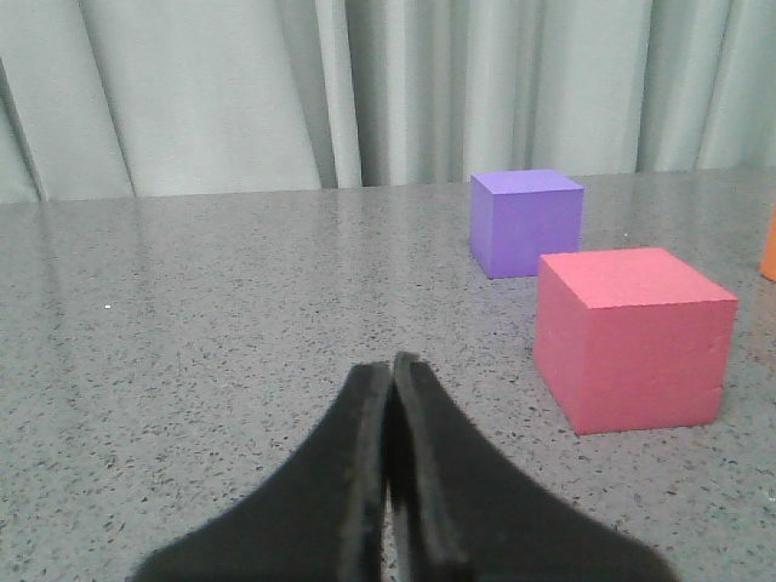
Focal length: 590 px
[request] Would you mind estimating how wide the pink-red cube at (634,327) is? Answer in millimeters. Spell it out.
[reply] eighty-two millimetres
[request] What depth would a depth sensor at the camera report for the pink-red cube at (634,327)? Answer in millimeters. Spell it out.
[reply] two hundred thirty-two millimetres
